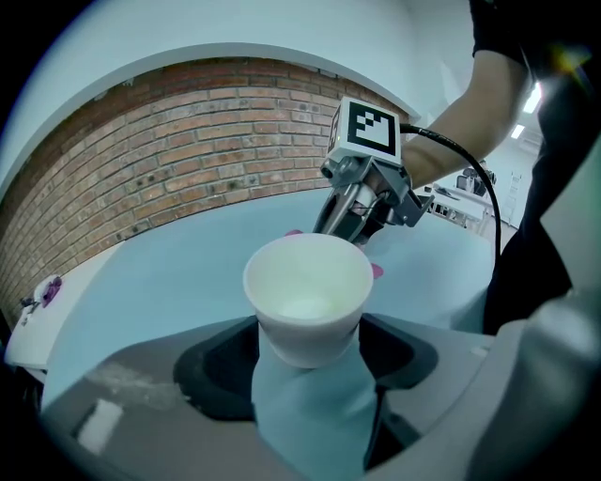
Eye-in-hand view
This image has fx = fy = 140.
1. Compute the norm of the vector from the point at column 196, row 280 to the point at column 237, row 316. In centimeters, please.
approx. 11.6 centimeters
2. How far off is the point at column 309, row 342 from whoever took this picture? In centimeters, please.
approx. 6.4 centimeters
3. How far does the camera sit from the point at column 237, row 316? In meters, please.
approx. 0.153 meters
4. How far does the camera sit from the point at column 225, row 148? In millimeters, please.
approx. 475 millimeters
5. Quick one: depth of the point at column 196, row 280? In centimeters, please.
approx. 20.5 centimeters
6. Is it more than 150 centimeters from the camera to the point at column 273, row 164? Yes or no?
no
